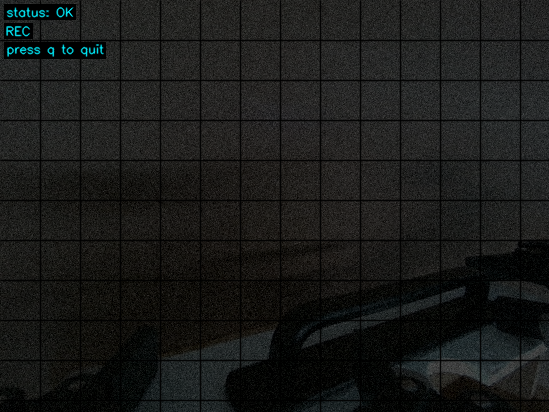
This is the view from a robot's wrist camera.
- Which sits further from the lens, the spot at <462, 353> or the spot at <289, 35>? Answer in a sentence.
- The spot at <289, 35>, it's more distant.
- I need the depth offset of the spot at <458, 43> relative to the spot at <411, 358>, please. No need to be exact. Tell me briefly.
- Roughly 21 centimetres.
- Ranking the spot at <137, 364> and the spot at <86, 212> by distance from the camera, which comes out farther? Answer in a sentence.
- The farther one is the spot at <86, 212>.
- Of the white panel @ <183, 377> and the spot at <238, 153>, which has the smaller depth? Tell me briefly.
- Going with the white panel @ <183, 377>.
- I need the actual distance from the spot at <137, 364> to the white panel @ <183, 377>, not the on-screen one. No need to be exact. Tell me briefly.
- Best guess: 3 centimetres.
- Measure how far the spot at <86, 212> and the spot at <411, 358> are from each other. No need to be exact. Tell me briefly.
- ~22 centimetres
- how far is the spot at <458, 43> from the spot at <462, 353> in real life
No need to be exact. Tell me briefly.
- Around 35 centimetres.
